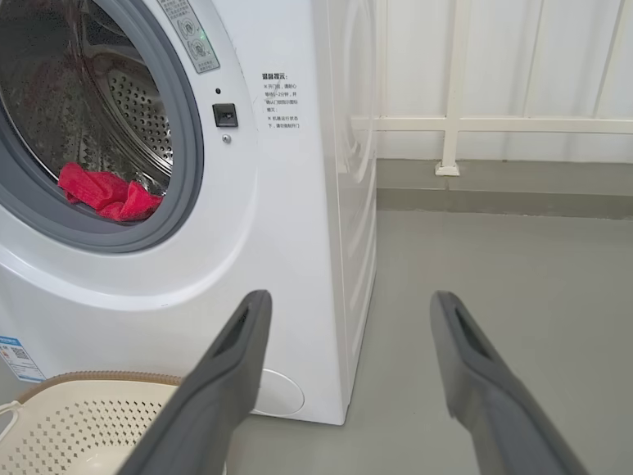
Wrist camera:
Prompt: Please tell me the depth of pixel (88, 90) as seen from the camera. Give it in centimeters.
Response: 81.2 cm.

Prompt: How far back from the lens is pixel (585, 288), in centimeters?
Response: 84.8 cm.

Prompt: Which is further off, pixel (492, 148) or pixel (137, 389)?
Response: Pixel (492, 148).

Prompt: Find the real distance, not the image one, between pixel (88, 90) and pixel (395, 85). Give it in centimeters.
Response: 84.8 cm.

Prompt: Give the depth of pixel (395, 85) relative to the camera. Give it in centimeters.
Response: 127.8 cm.

Prompt: Could you estimate how far pixel (217, 294) is from the camera, in centimeters?
Response: 49.9 cm.

Prompt: Can you tell how far pixel (158, 240) is from the camera, in centimeters?
Response: 51.1 cm.

Prompt: need distance pixel (492, 148) to pixel (158, 240)
Give it in centimeters.
Response: 118.5 cm.

